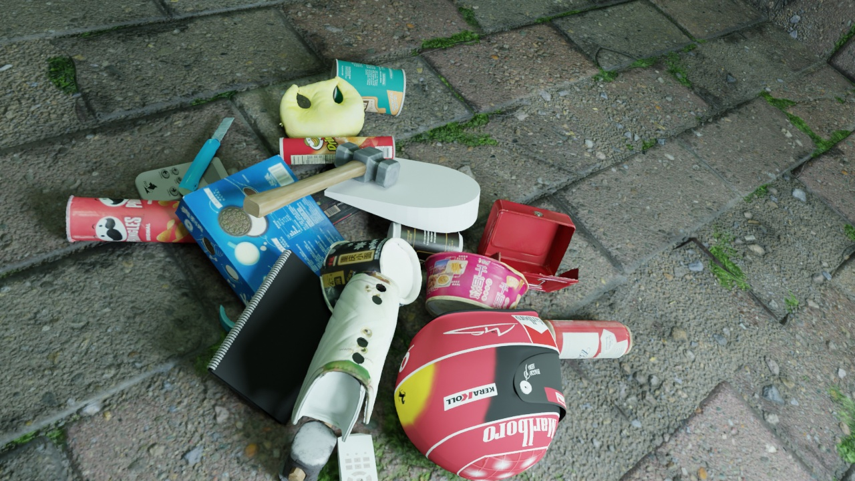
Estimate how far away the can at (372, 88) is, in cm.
129.7
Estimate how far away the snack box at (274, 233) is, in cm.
98.0
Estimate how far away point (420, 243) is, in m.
1.069
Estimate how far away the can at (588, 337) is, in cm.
108.0
